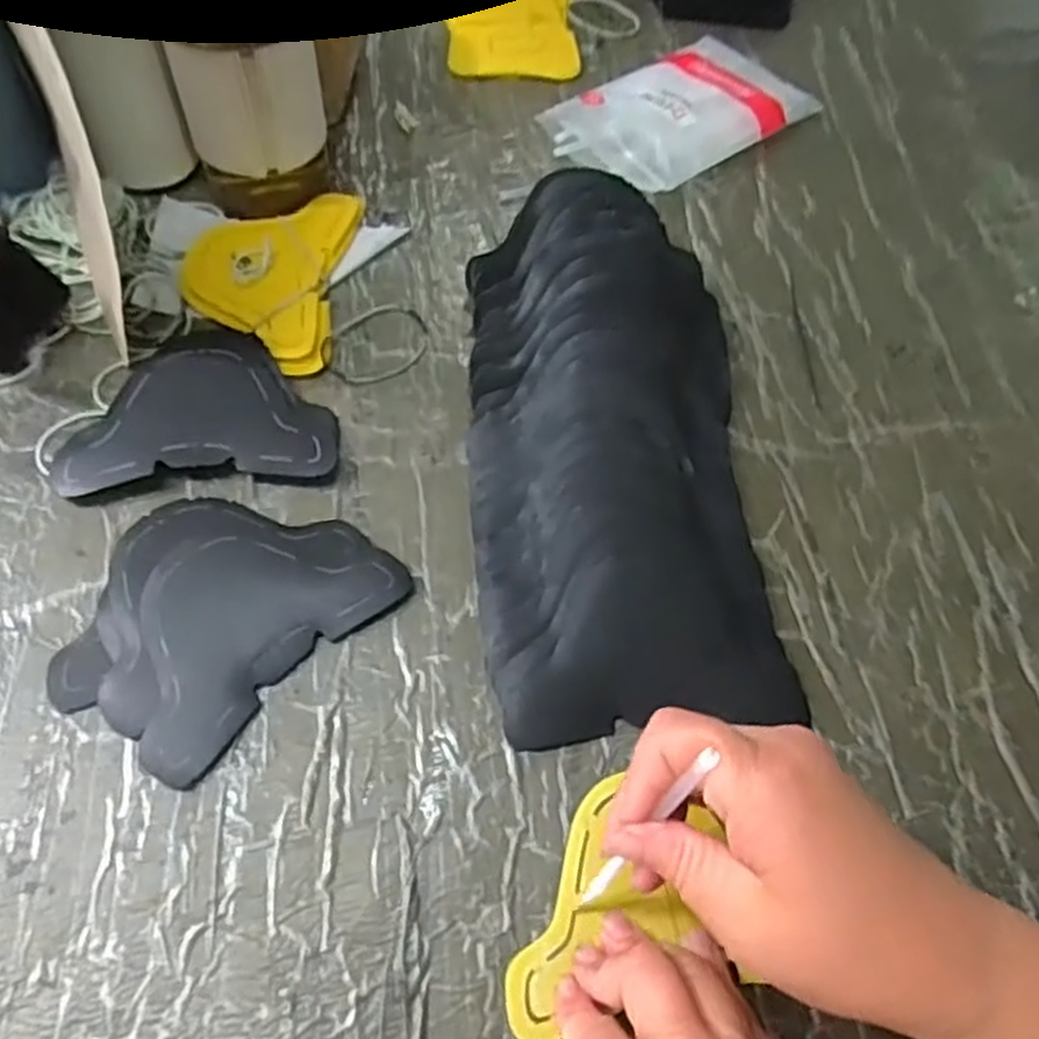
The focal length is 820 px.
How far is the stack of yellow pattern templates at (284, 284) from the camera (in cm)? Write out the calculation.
Opposite edges: (181, 260), (342, 259)
True size ~ 9.5 cm
Size in pixels = sqrt((342 - 181)**2 + (260 - 259)**2) = 161 px
Depth = focal length * true size / size in pixels = 820 * 9.5 / 161 = 48.4 cm
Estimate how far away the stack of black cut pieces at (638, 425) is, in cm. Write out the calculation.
Opposite edges: (553, 172), (672, 708)
True size ~ 28.7 cm
Size in pixels = sqrt((672 - 553)**2 + (708 - 172)**2) = 549 px
Depth = focal length * true size / size in pixels = 820 * 28.7 / 549 = 42.9 cm
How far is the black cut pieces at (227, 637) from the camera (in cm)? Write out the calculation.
Opposite edges: (116, 731), (351, 524)
True size ~ 14.6 cm
Size in pixels = sqrt((351 - 116)**2 + (731 - 524)**2) = 313 px
Depth = focal length * true size / size in pixels = 820 * 14.6 / 313 = 38.2 cm
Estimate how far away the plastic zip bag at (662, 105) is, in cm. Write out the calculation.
Opposite edges: (537, 119), (820, 105)
True size ~ 20.3 cm
Size in pixels = sqrt((820 - 537)**2 + (119 - 105)**2) = 283 px
Depth = focal length * true size / size in pixels = 820 * 20.3 / 283 = 58.8 cm
